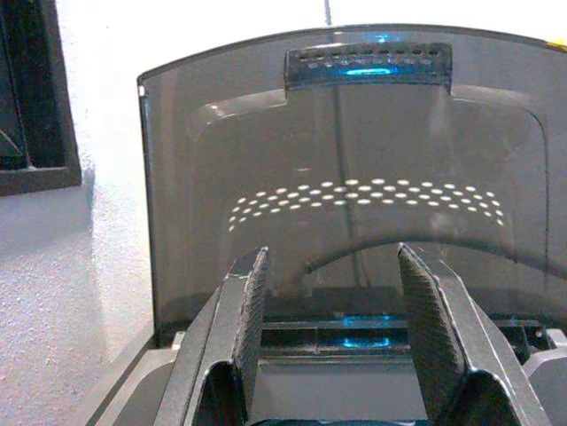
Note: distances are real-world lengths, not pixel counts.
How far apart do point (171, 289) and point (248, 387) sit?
0.289m

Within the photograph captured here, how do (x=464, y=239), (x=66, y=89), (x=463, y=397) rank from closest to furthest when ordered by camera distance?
(x=463, y=397)
(x=464, y=239)
(x=66, y=89)

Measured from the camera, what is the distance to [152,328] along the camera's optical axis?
342 millimetres

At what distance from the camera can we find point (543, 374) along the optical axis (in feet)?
0.977

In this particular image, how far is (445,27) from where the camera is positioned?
298 mm

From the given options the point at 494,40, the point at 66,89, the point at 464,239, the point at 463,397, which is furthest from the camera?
the point at 66,89

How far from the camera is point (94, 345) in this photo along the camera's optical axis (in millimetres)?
485

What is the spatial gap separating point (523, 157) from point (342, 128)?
0.164 meters

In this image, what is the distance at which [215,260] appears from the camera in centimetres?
34.7

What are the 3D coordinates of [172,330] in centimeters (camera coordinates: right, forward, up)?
(-10.8, 34.0, -11.3)

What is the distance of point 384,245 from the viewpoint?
13.63 inches

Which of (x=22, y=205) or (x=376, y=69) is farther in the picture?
(x=22, y=205)

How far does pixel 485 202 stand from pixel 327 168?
15.1 centimetres

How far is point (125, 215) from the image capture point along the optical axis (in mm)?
494

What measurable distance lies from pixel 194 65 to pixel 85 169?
0.248 metres

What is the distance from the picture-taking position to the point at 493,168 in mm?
324

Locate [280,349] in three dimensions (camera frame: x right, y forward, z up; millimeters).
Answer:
(-6, 339, -130)

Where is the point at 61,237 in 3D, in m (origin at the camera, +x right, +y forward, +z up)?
(-0.270, 0.429, -0.031)

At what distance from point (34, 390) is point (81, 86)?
1.181 ft

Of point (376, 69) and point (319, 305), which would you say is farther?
point (319, 305)

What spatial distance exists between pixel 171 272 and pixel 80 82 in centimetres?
29.7

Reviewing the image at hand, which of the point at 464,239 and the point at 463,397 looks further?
the point at 464,239

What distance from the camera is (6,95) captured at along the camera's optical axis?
14.42 inches
